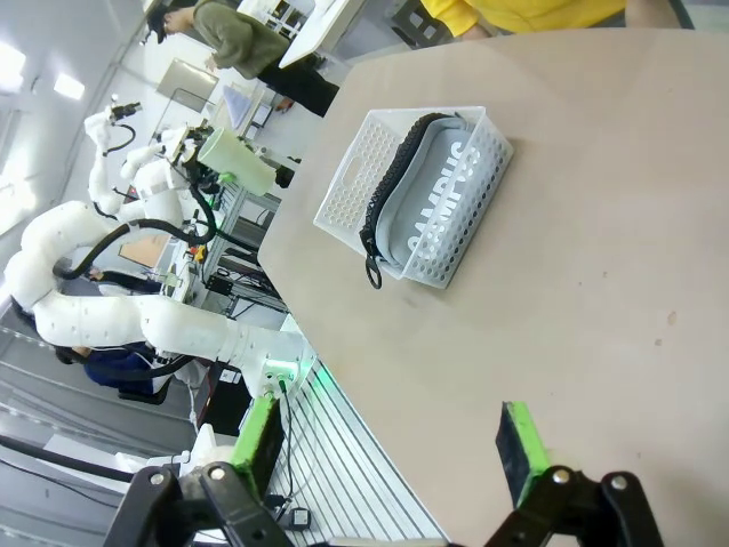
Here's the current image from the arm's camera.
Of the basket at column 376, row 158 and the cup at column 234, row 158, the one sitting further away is the cup.
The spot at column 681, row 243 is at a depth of 27cm.
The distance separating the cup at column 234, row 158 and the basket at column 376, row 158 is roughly 33cm.
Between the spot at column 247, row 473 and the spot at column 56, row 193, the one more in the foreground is the spot at column 247, row 473.
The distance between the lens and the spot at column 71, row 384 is 290cm.
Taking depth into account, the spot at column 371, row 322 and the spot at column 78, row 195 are 490cm apart.
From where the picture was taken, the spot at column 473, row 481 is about 36cm away.
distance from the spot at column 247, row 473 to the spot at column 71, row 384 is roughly 389cm
